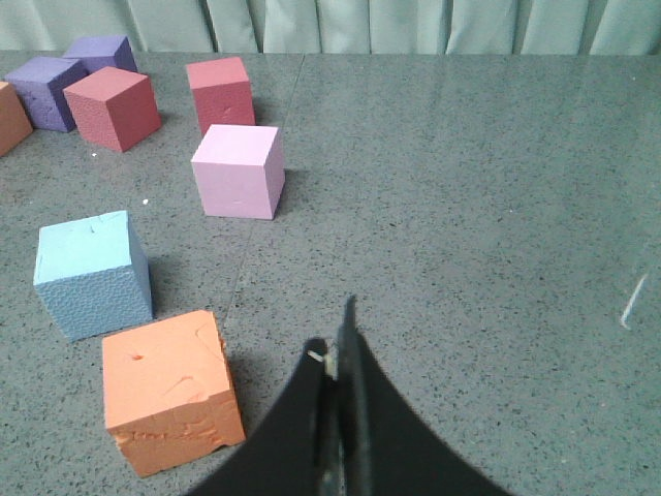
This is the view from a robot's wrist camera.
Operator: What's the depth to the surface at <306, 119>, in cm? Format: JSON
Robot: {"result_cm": 58.8}
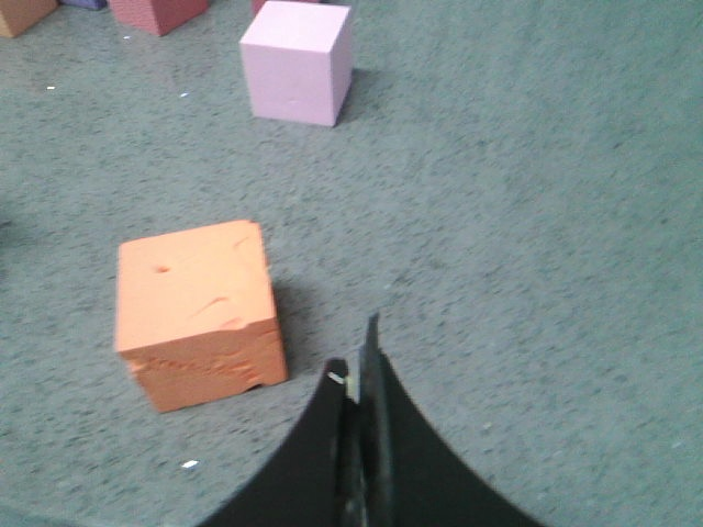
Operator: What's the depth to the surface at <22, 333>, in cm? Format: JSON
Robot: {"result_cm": 29.1}
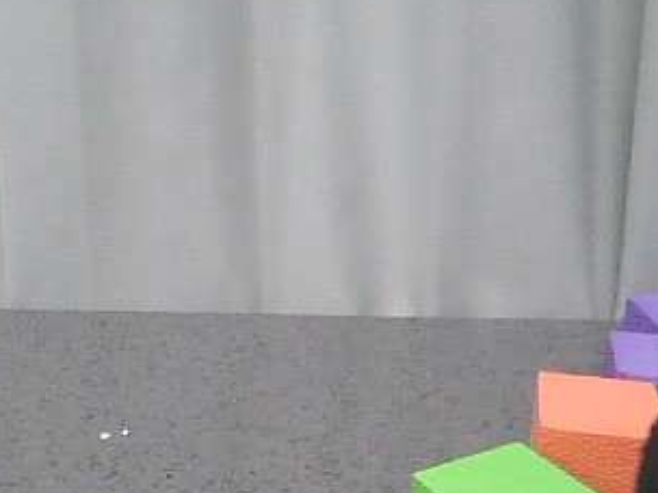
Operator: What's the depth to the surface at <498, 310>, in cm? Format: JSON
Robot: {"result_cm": 77.9}
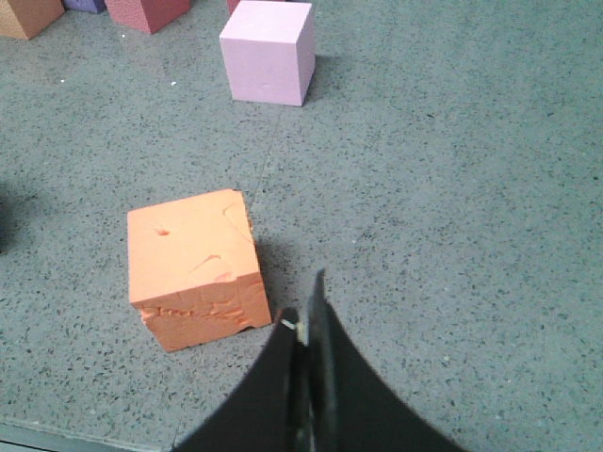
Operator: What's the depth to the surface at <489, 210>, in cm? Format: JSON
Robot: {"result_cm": 31.8}
